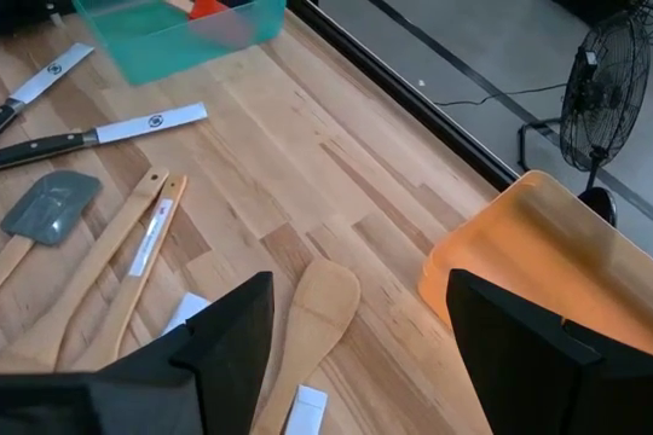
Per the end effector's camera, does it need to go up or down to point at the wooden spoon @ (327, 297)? down
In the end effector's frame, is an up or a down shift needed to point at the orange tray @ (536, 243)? down
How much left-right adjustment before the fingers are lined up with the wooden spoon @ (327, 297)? left: 1.5 centimeters
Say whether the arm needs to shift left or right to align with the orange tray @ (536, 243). right
